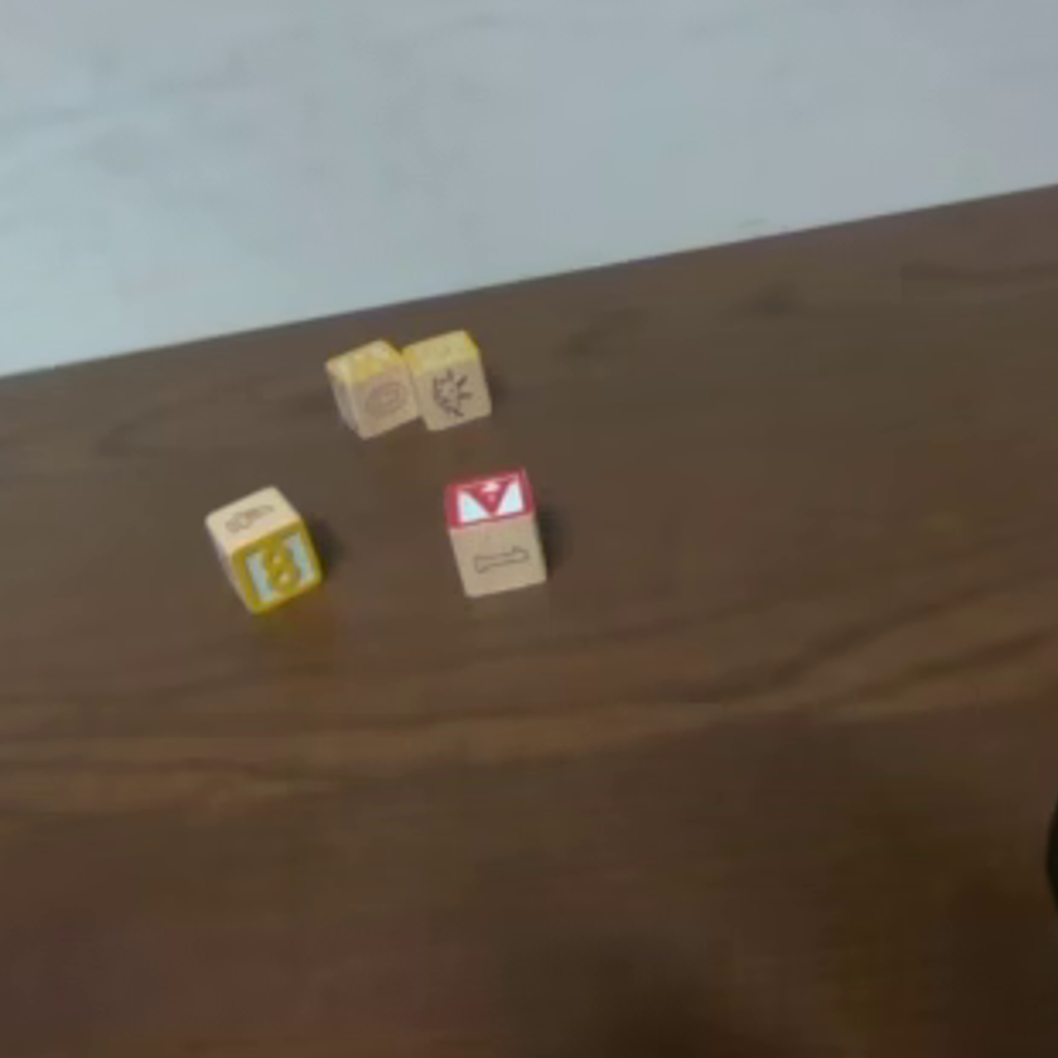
### Give the horizontal direction the blue-and-yellow printed cube at (261,534) has to move in to be centred in the image.
right

### Pretend the robot grabs the red-faced cube at (486,499) and brings it to the blue-and-yellow printed cube at (261,534). Does the gripper carry it left or right in the frame?
left

### Is the red-faced cube at (486,499) too wide to fit between the fingers when they open to 1 centimetre?
yes

